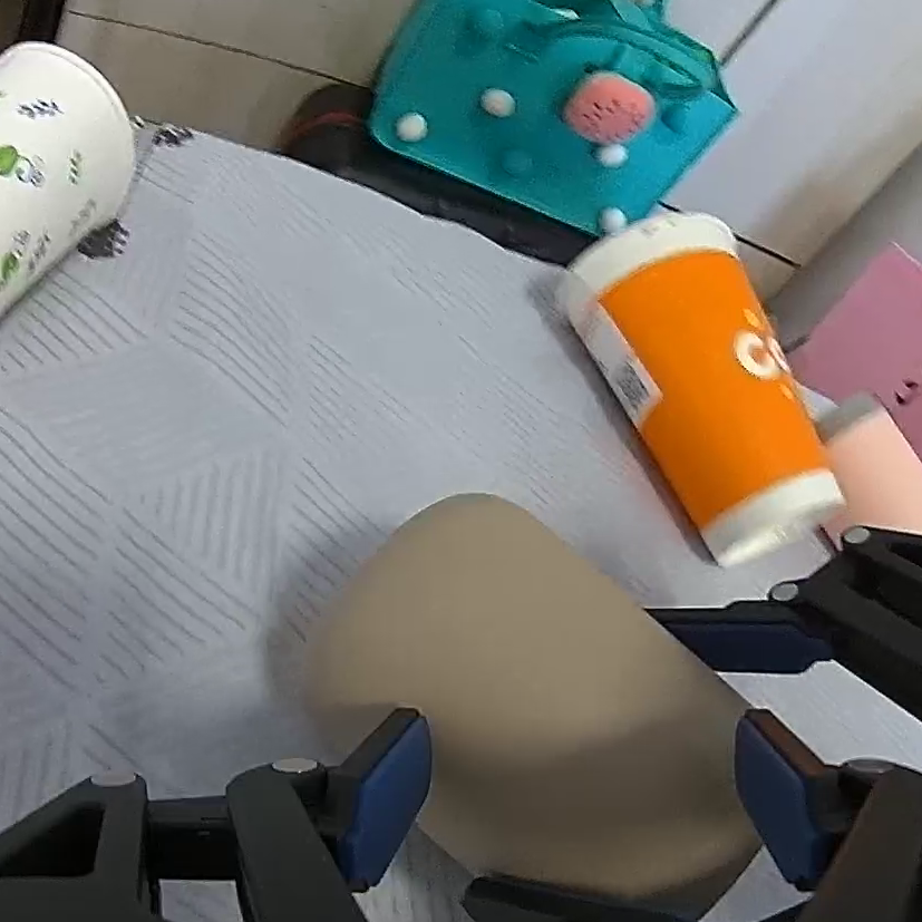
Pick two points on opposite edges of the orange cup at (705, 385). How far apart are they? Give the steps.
True size ≈ 7.1 cm
Endpoints: (634, 428), (778, 343)
Size in the image = √((778 − 634)² + (428 − 343)²) = 167 px
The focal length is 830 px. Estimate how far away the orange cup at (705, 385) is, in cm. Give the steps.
Depth = focal length × true size / size in the image = 830 × 7.1 / 167 = 35.3 cm
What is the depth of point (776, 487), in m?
0.315
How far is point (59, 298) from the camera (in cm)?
22.8
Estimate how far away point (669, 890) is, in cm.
15.0
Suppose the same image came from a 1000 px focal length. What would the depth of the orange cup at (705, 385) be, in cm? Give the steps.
Depth = focal length × true size / size in the image = 1000 × 7.1 / 167 = 42.5 cm
